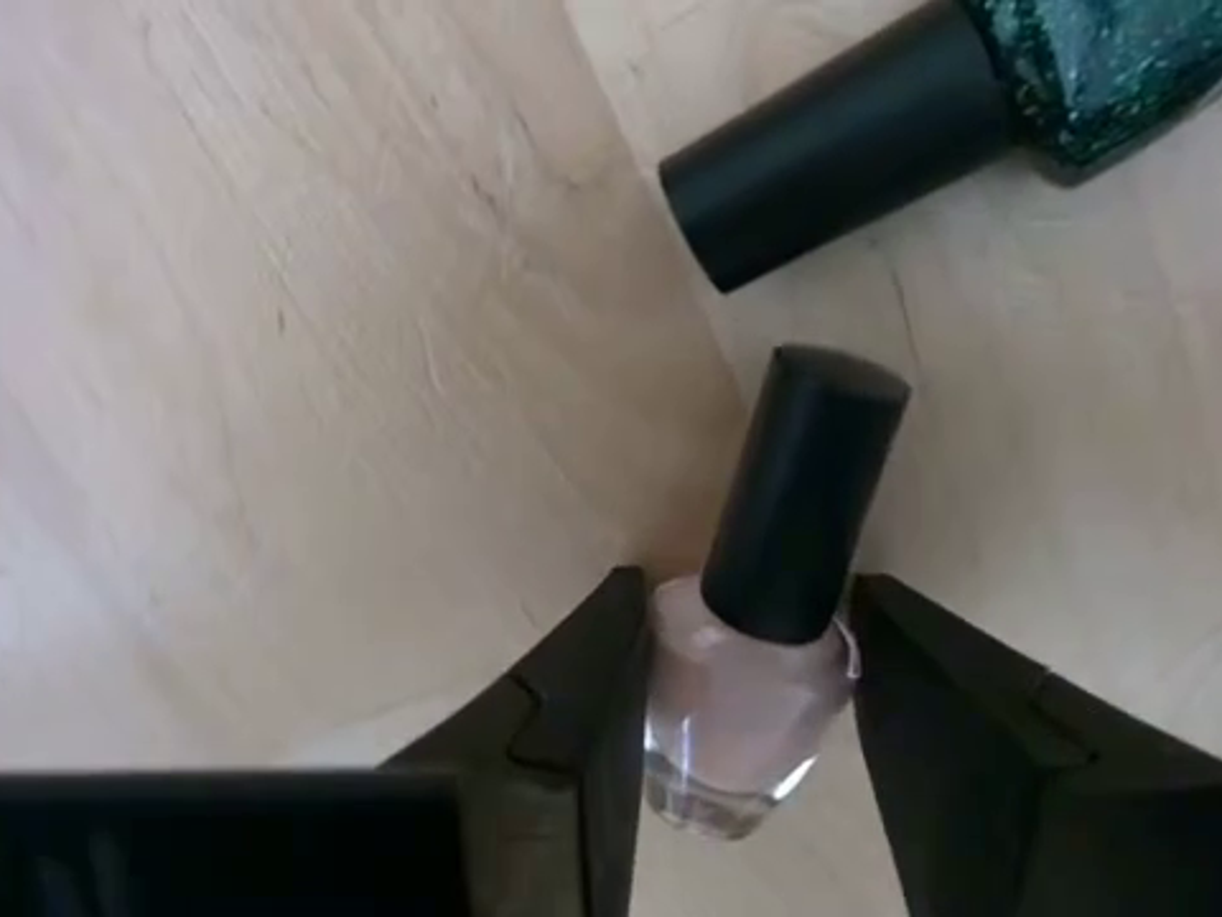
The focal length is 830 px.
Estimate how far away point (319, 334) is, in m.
0.095
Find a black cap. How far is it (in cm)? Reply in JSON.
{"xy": [831, 403], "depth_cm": 8.3}
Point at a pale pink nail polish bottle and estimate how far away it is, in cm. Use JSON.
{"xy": [757, 661], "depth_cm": 9.3}
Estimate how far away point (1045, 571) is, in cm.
9.4
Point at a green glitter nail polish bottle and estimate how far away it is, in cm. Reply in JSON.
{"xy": [1062, 77], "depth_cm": 7.2}
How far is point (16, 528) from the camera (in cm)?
10.8
